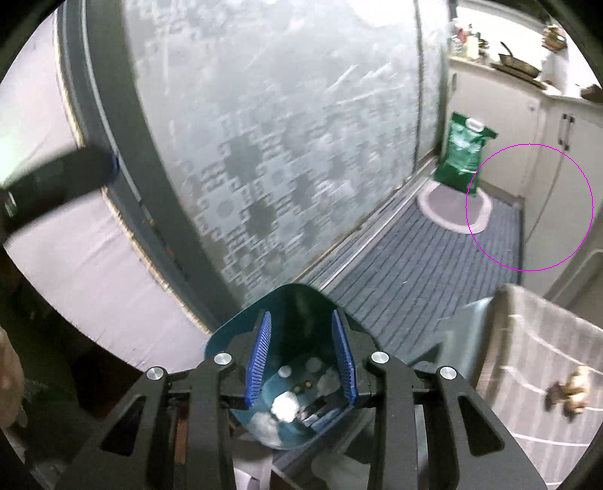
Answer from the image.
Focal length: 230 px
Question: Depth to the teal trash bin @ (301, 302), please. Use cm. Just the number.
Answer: 41.0

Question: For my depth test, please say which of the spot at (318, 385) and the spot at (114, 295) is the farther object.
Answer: spot at (318, 385)

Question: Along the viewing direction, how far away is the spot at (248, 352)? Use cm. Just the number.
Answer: 8.6

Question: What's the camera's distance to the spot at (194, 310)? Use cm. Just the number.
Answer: 35.0

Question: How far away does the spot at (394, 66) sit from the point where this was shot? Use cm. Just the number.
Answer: 45.1

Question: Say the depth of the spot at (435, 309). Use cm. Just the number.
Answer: 60.6

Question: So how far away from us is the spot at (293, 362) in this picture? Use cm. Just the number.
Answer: 54.9

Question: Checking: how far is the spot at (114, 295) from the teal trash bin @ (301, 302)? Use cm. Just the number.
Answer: 30.6

